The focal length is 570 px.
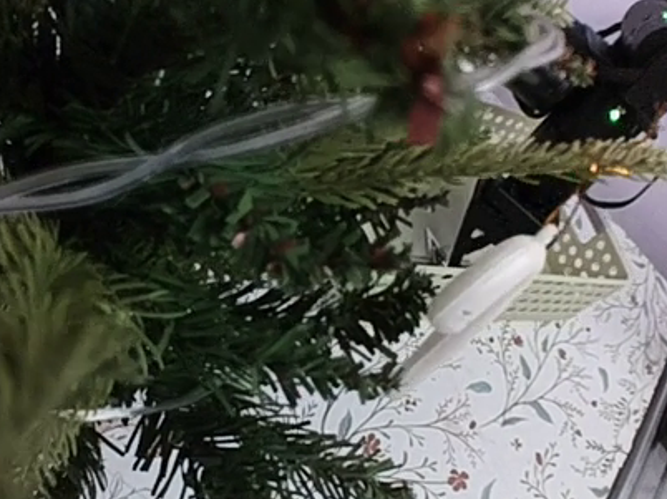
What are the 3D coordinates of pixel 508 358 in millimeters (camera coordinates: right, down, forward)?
(151, 92, 464)

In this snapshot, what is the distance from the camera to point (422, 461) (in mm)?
372

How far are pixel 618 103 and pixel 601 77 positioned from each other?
0.022 metres

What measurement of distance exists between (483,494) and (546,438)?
0.090 meters

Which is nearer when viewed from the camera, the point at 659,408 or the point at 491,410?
the point at 491,410

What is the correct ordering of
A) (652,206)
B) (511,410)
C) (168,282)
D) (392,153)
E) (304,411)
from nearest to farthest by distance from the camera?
(168,282) < (392,153) < (304,411) < (511,410) < (652,206)

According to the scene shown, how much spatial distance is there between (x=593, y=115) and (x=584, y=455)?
282 millimetres

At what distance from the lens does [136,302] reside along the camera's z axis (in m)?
0.106

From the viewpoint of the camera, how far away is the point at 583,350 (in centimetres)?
51.5

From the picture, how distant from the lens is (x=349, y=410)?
1.223 feet

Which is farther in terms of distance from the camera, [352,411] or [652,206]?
[652,206]

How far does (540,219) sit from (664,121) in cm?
40.7

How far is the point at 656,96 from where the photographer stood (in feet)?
1.048

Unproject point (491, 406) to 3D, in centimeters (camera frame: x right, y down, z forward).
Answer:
(12.7, 12.4, 42.7)

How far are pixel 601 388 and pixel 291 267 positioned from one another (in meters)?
0.500

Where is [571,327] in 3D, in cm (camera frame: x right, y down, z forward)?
(23.8, 7.5, 52.7)

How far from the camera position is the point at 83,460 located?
0.155 m

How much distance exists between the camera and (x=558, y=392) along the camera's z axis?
1.537ft

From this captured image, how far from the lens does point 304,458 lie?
0.543 ft

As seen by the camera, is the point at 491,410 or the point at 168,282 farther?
the point at 491,410

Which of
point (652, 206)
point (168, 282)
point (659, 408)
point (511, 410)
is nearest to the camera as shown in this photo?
point (168, 282)

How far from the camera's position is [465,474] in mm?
380

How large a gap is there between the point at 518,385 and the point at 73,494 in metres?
0.386
